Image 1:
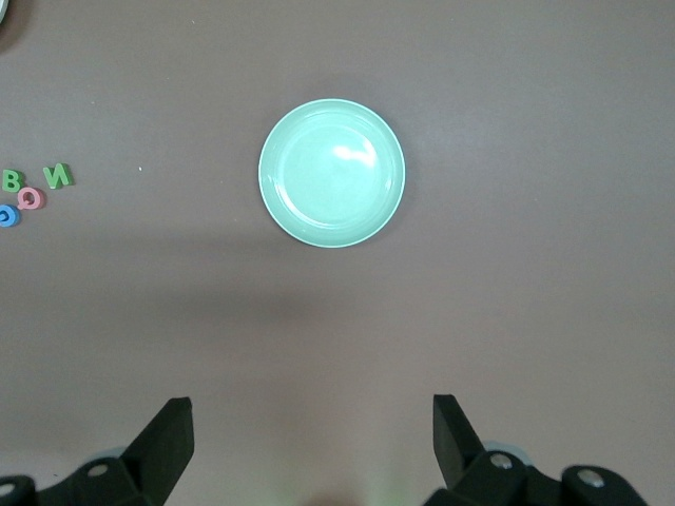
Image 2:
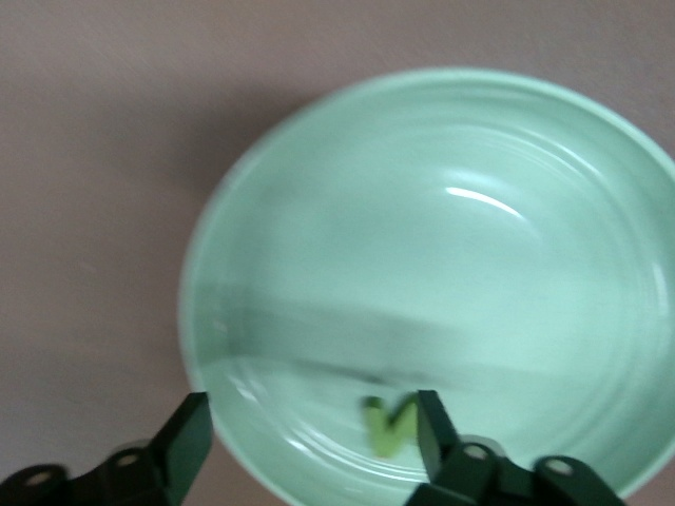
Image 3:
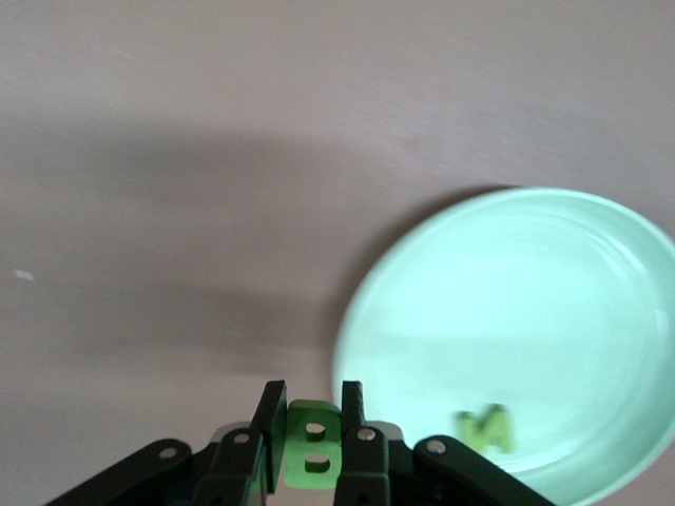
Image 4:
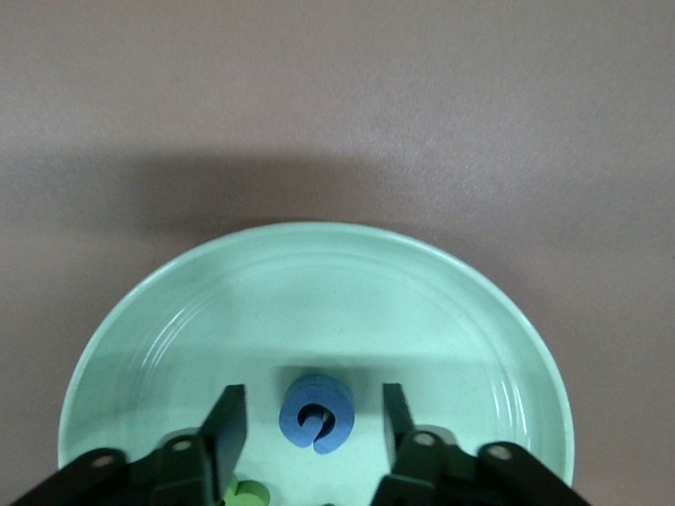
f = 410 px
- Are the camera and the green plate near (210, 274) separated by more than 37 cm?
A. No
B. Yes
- A
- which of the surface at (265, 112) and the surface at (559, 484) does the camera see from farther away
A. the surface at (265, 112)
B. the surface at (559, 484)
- A
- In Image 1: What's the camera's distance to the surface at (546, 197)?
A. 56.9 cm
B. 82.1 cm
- A
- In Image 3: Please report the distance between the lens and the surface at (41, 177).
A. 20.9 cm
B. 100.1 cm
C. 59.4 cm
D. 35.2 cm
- A
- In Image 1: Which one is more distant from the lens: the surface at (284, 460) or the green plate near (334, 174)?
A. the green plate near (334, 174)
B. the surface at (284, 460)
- B
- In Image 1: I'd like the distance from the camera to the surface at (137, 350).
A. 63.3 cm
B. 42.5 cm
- A
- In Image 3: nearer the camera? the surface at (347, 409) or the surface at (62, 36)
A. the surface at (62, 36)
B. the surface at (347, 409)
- B
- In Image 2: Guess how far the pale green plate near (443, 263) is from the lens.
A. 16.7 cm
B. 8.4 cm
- A
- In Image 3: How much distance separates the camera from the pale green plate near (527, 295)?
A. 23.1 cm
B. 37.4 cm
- A
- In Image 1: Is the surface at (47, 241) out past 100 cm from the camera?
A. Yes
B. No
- B
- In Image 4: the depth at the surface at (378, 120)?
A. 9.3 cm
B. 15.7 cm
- B
